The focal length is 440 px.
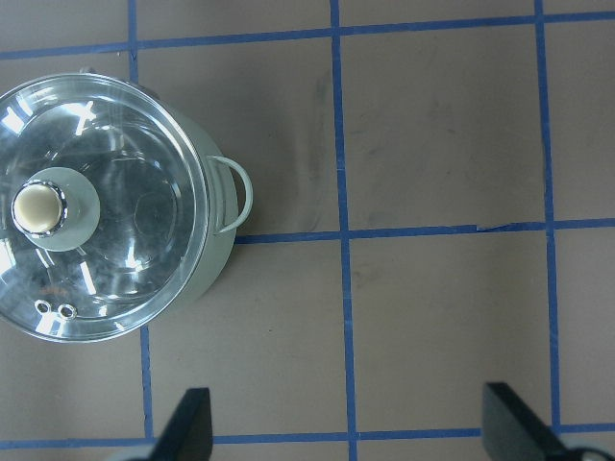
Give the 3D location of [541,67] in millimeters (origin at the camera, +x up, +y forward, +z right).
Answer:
(185, 511, 264)

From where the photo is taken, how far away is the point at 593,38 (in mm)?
508

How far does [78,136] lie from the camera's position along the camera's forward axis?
0.44m

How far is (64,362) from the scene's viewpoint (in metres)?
0.54

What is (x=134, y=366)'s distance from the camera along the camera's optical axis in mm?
533

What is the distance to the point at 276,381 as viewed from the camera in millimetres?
528

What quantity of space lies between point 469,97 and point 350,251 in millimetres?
226

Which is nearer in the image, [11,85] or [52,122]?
[52,122]

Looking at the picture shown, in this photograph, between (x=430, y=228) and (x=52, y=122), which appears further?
(x=430, y=228)

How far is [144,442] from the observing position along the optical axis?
53.5cm

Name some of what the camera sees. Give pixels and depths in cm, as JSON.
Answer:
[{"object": "lid", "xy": [125, 222], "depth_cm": 43.6}]

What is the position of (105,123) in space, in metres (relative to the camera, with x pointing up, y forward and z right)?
(0.104, 0.443, -0.208)

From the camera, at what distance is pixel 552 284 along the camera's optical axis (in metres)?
0.51

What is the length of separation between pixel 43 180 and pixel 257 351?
298 millimetres

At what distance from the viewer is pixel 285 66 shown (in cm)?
52.2

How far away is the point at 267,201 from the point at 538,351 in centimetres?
36.3

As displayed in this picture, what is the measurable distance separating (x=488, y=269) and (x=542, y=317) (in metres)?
0.08
